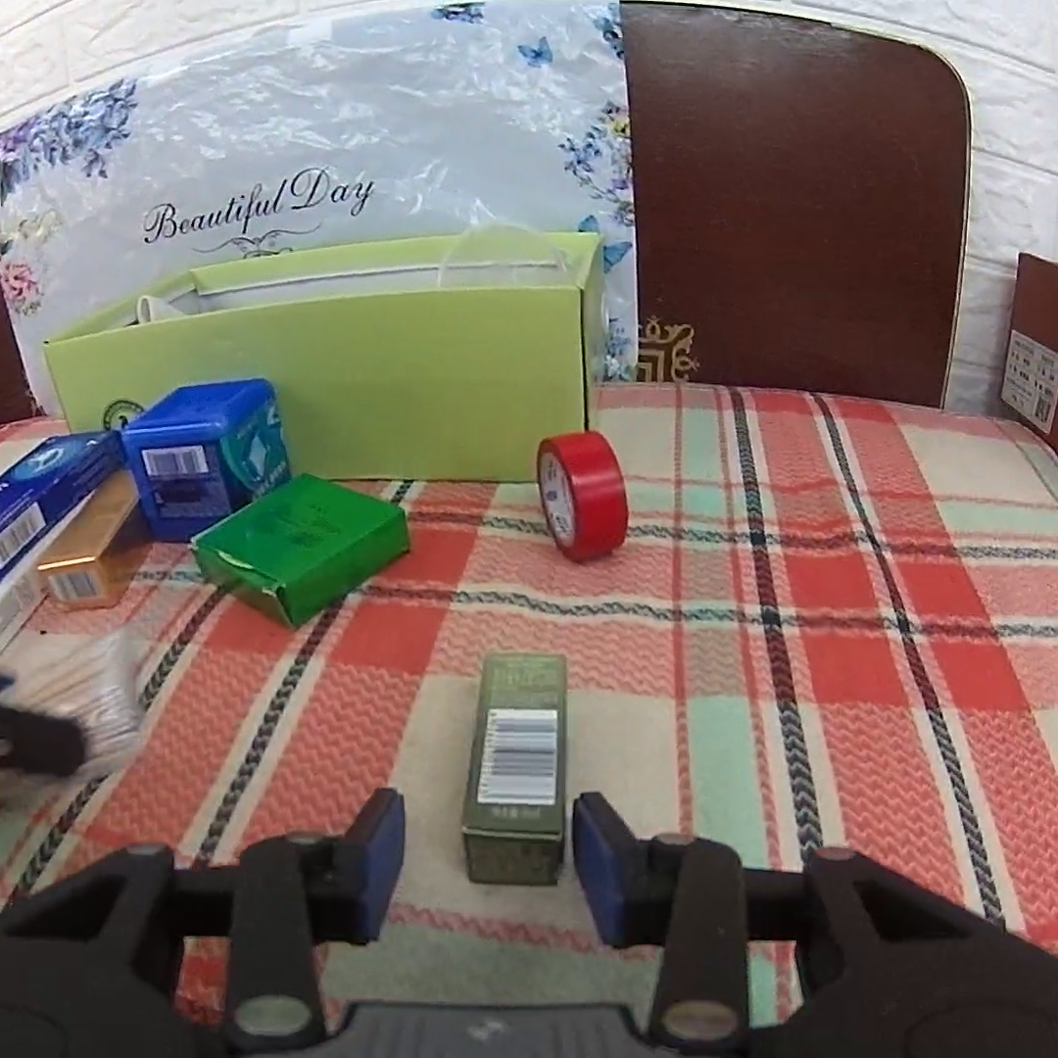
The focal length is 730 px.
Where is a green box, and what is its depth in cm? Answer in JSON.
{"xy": [303, 545], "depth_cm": 25.8}
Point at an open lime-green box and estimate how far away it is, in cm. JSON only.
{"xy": [337, 388], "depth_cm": 30.5}
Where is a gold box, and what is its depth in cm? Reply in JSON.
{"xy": [92, 554], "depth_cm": 26.1}
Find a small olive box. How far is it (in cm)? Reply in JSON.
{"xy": [518, 760], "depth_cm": 16.9}
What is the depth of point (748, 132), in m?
0.329
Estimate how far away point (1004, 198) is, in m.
0.320
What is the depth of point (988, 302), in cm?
36.4
